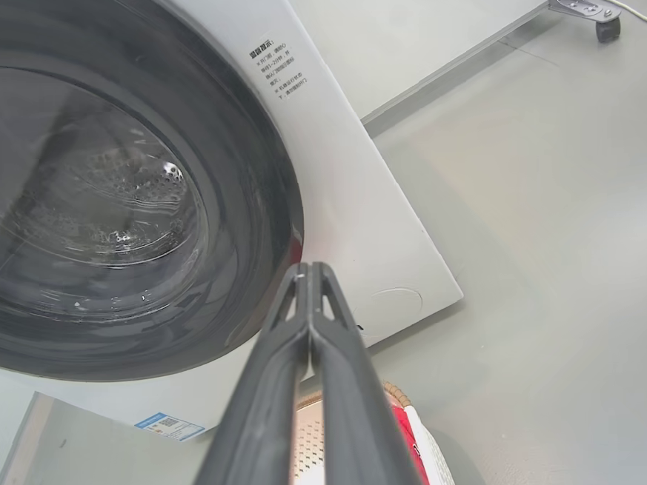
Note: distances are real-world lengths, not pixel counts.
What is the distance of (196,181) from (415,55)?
0.812 m

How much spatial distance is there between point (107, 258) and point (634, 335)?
2.253 feet

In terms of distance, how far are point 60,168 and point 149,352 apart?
0.813 ft

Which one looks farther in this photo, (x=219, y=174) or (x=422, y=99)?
(x=422, y=99)

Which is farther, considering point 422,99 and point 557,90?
point 422,99

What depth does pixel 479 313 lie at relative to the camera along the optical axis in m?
0.587

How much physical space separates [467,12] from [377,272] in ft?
2.569

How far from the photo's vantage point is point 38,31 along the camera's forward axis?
0.278 meters

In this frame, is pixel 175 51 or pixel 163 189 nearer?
pixel 175 51

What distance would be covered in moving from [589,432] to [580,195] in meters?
0.398

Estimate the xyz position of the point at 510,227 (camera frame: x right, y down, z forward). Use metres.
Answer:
(0.339, -0.027, 0.663)

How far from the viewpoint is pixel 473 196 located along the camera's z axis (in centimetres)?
76.4

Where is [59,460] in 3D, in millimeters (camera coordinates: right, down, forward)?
(-750, 617, 967)

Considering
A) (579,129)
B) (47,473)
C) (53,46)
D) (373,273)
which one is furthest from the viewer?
(47,473)

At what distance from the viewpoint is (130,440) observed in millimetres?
860

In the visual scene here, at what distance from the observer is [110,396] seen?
57.7cm

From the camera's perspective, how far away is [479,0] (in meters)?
0.906

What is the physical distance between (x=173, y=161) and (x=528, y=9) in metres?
1.001

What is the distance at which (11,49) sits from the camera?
11.25 inches

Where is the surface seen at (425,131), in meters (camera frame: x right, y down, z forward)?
(0.282, -0.307, 1.027)

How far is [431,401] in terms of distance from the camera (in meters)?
0.533

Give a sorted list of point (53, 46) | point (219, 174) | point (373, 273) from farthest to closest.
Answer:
1. point (373, 273)
2. point (219, 174)
3. point (53, 46)

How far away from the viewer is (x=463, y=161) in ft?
2.807
